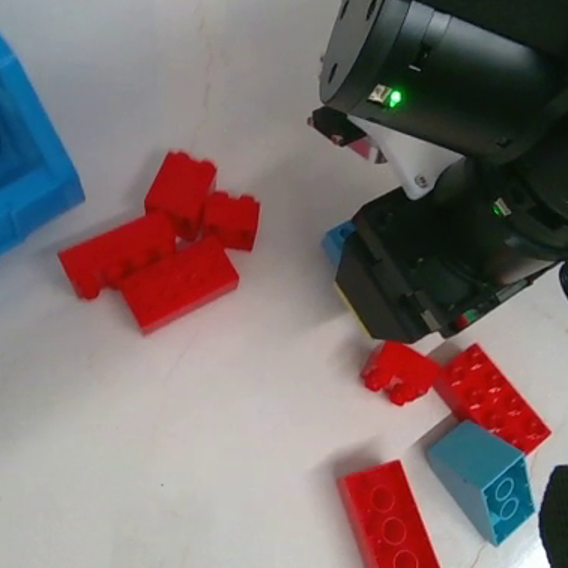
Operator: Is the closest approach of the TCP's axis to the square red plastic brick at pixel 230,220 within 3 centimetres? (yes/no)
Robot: No.
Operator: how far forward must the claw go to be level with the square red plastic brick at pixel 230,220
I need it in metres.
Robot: 0.254 metres.
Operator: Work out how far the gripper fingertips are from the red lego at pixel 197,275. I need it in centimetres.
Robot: 24.9 centimetres.
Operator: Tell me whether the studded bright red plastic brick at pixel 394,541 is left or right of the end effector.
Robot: Right.
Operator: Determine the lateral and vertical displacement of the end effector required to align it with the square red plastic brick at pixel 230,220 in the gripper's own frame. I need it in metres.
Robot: Left by 0.010 metres, down by 0.046 metres.
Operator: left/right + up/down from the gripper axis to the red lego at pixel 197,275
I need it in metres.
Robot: Left by 0.029 metres, down by 0.073 metres.
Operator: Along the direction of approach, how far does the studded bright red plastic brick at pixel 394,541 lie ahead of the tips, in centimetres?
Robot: 14.0 centimetres.
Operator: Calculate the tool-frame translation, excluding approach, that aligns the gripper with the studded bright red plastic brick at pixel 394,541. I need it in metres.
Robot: Right by 0.073 metres, down by 0.174 metres.
